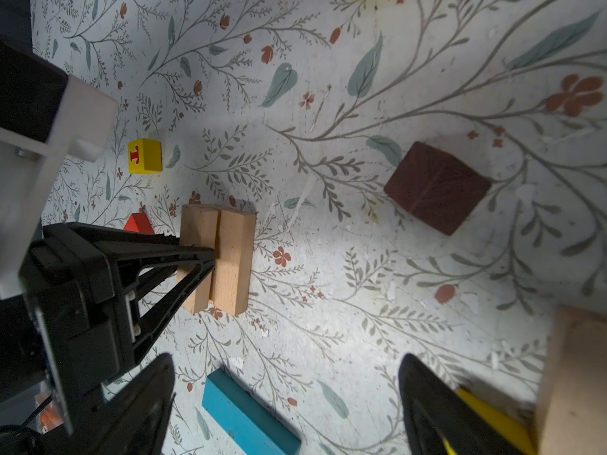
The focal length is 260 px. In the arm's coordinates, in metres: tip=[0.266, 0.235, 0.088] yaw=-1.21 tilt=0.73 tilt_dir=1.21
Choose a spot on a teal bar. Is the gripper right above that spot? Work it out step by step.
Teal bar: at (258, 433)
Going straight down, the gripper lands at: (354, 306)
Offset right in the image: about -0.069 m
Offset up in the image: about -0.099 m
Image right, in the arm's axes = (cos(yaw), sin(yaw)) = (cos(-1.21), sin(-1.21)) = (0.353, -0.936)
Image up, in the arm's axes = (-sin(yaw), cos(yaw)) = (0.936, 0.353)
Move = offset right * image right + offset up * image up = -0.069 * (0.353, -0.936) + (-0.099) * (0.936, 0.353) = (-0.117, 0.030) m
New position = tip + move = (0.266, 0.235) + (-0.117, 0.030) = (0.149, 0.265) m
Distance to move = sqrt((-0.117)^2 + 0.030^2) = 0.121 m
Lined up (within 0.02 m)? 0.121 >= 0.02, so no
